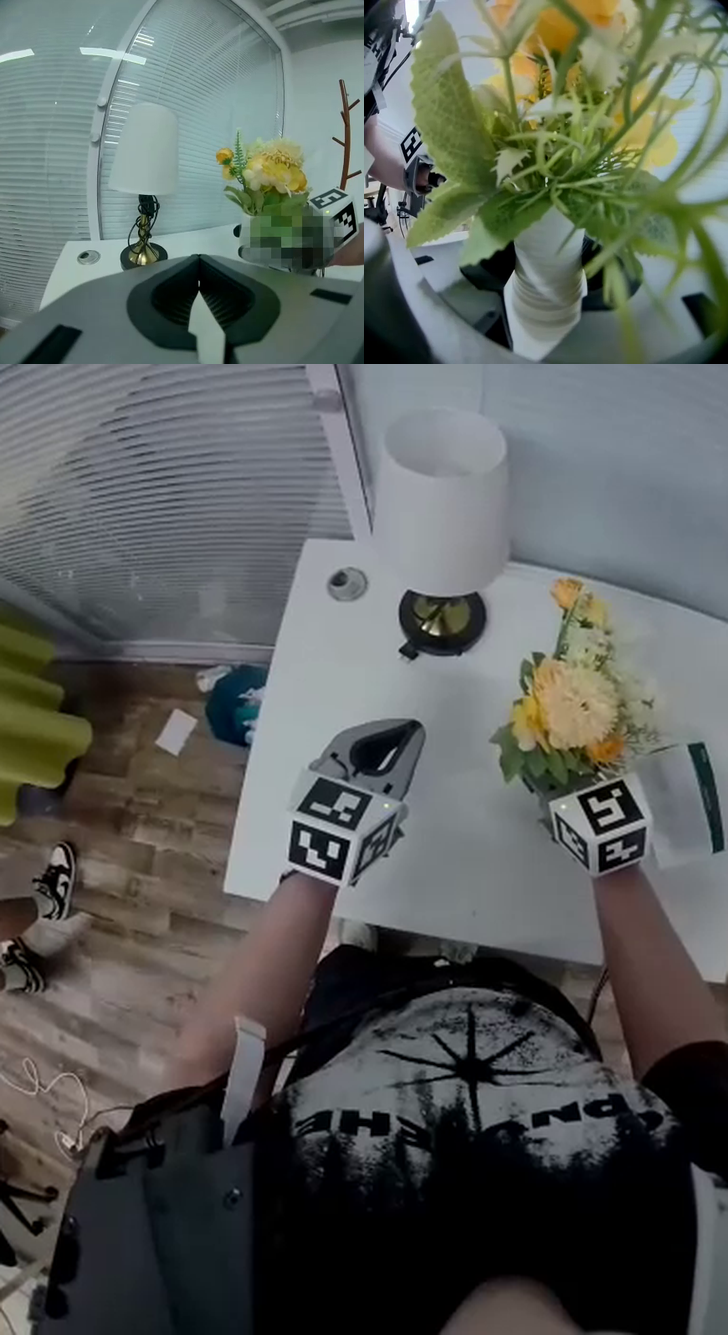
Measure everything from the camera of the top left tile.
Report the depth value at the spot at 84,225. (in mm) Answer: Approximately 344 mm
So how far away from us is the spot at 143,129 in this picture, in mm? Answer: Approximately 204 mm
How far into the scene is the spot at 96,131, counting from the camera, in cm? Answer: Approximately 32.1 cm
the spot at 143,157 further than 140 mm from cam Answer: Yep
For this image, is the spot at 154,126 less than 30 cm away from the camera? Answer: Yep
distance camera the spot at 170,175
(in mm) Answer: Approximately 234 mm
